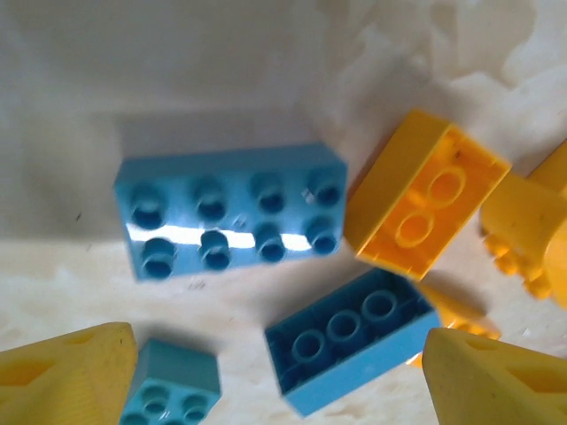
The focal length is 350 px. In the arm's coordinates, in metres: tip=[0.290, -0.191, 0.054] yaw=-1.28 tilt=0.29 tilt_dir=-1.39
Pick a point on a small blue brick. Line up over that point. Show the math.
Small blue brick: at (175, 384)
Where the gripper would land: (248, 256)
Error right in the picture ≈ -0.032 m
Error up in the picture ≈ -0.040 m
Picture right, in the arm's axes = (cos(yaw), sin(yaw)) = (cos(-1.28), sin(-1.28)) = (0.287, -0.958)
Picture up, in the arm's axes = (-sin(yaw), cos(yaw)) = (0.958, 0.287)
Move = error right × picture right + error up × picture up = -0.032 × (0.287, -0.958) + (-0.040) × (0.958, 0.287) = (-0.048, 0.019) m
New position = tip + move = (0.290, -0.191) + (-0.048, 0.019) = (0.242, -0.172) m
Length of the move = √((-0.048)² + 0.019²) = 0.052 m
Lined up before the move (within 0.02 m)? 0.052 ≥ 0.02, so no
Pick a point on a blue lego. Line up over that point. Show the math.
Blue lego: at (337, 344)
Where the gripper would land: (248, 256)
Error right in the picture ≈ 0.029 m
Error up in the picture ≈ -0.032 m
Picture right, in the arm's axes = (cos(yaw), sin(yaw)) = (cos(-1.28), sin(-1.28)) = (0.287, -0.958)
Picture up, in the arm's axes = (-sin(yaw), cos(yaw)) = (0.958, 0.287)
Move = error right × picture right + error up × picture up = 0.029 × (0.287, -0.958) + (-0.032) × (0.958, 0.287) = (-0.022, -0.037) m
New position = tip + move = (0.290, -0.191) + (-0.022, -0.037) = (0.268, -0.228) m
Length of the move = √((-0.022)² + (-0.037)²) = 0.043 m
Lined up before the move (within 0.02 m)? 0.043 ≥ 0.02, so no
